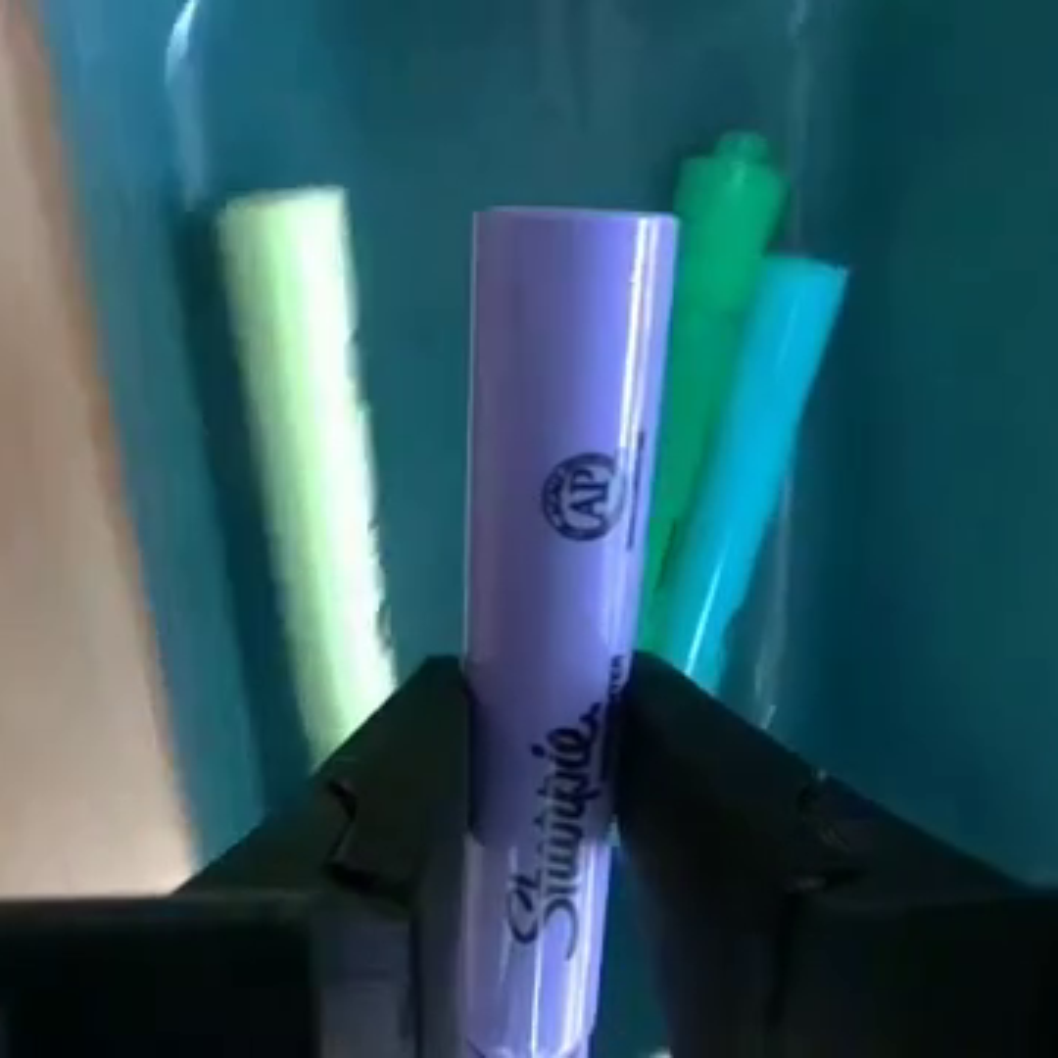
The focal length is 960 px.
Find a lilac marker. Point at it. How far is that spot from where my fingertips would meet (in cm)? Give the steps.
Where the fingertips would meet: at (544, 691), depth ≈ 10.9 cm
Lilac marker: at (571, 295), depth ≈ 8.0 cm
Ahead = object depth − fingertip depth = 8.0 − 10.9 = -2.9 cm
Right of the fingertips ≈ -0.1 cm
Down from the fingertips ≈ -3.8 cm
Distance = √(ahead² + right² + down²) = √((-2.9)² + (-0.1)² + (-3.8)²) = 4.8 cm
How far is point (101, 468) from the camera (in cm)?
15.9
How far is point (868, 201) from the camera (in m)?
0.171
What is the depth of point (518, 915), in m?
0.094
